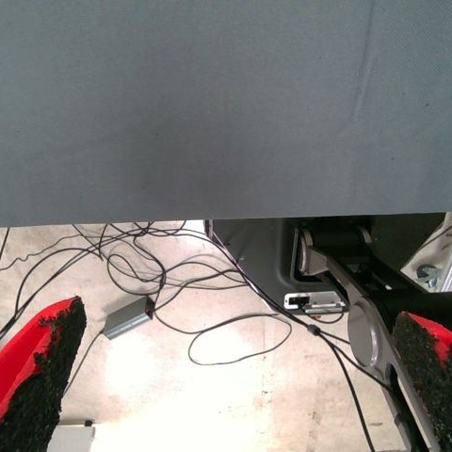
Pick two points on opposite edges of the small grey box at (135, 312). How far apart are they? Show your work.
True size ~ 21.3 cm
Opposite edges: (104, 329), (153, 304)
Size in pixels = sqrt((153 - 104)**2 + (329 - 304)**2) = 55 px
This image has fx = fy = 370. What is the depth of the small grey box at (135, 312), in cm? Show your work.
Depth = focal length * true size / size in pixels = 370 * 21.3 / 55 = 143.3 cm
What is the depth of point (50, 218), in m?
0.261
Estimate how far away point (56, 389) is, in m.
0.079
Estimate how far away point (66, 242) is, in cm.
126.9
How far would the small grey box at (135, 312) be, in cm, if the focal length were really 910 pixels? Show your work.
Depth = focal length * true size / size in pixels = 910 * 21.3 / 55 = 352.4 cm
